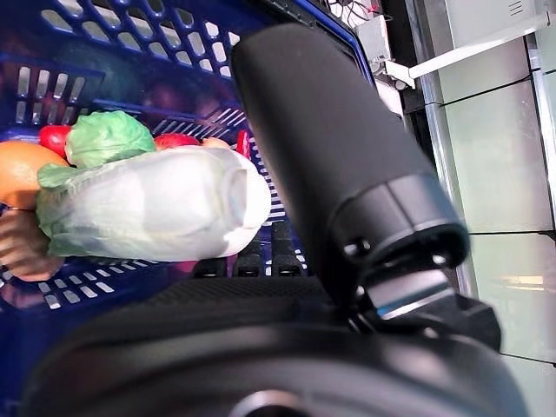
camera range to point column 427, row 321 - 0.056 m
